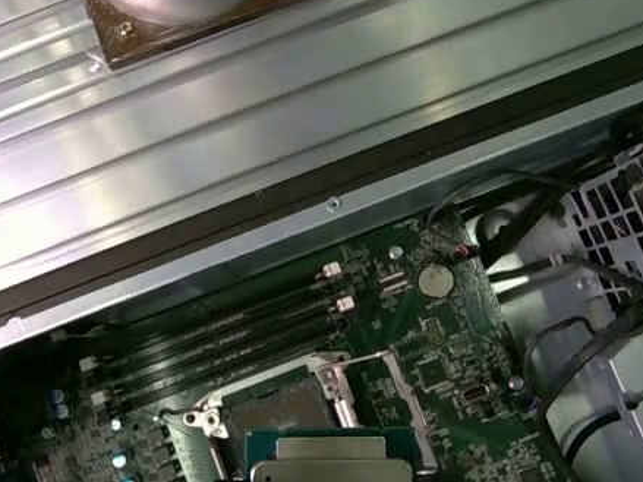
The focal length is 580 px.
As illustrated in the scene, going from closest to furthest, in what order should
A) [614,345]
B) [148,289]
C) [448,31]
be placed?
[148,289] < [614,345] < [448,31]

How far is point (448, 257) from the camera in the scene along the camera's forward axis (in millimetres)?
346

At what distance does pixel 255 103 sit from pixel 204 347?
163 millimetres

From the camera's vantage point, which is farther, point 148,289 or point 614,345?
point 614,345

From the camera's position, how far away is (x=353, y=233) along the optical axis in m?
0.335

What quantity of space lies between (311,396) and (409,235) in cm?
11.0

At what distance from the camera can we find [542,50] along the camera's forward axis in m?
0.390

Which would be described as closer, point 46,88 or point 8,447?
point 8,447

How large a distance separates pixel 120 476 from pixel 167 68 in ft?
0.852

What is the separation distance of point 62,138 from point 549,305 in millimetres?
330

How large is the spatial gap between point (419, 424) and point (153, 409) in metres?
0.153

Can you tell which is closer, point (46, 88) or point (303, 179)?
point (303, 179)

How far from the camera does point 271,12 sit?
392 mm

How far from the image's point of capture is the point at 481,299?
0.342 m

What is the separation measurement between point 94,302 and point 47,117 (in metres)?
0.242

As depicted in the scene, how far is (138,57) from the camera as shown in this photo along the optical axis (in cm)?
38.2

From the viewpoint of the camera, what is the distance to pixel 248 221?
195 mm

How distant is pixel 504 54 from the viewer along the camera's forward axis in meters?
0.389

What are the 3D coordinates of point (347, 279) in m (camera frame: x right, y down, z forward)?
(0.015, 0.023, 0.342)

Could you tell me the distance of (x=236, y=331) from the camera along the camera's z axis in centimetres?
33.5

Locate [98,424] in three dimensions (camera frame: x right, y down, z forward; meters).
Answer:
(-0.129, 0.106, 0.326)

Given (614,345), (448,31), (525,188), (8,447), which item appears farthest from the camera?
(448,31)

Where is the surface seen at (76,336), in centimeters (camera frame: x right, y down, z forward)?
(-13.4, 5.2, 30.9)
